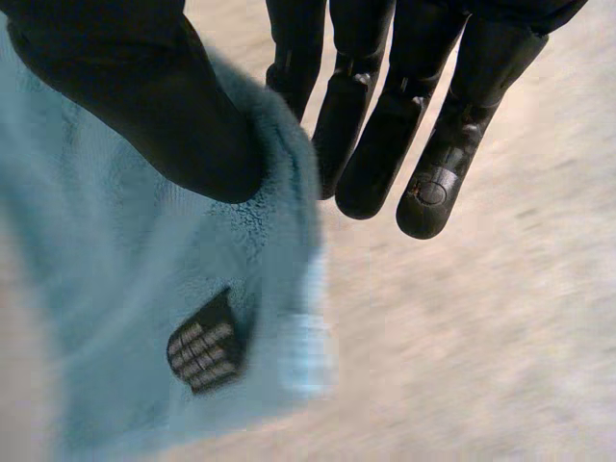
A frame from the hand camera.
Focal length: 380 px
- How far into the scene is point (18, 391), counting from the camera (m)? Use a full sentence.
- From the viewpoint of this photo, point (18, 391) is 0.462 metres away.
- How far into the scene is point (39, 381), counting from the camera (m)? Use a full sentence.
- From the viewpoint of this photo, point (39, 381) is 0.466 metres away.
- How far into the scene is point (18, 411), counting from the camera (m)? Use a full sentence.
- From the viewpoint of this photo, point (18, 411) is 0.458 metres away.
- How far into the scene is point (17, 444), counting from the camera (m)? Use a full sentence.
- From the viewpoint of this photo, point (17, 444) is 0.451 metres away.
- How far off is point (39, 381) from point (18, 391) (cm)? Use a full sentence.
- The estimated distance from point (39, 381) to point (18, 391) is 2.6 centimetres.
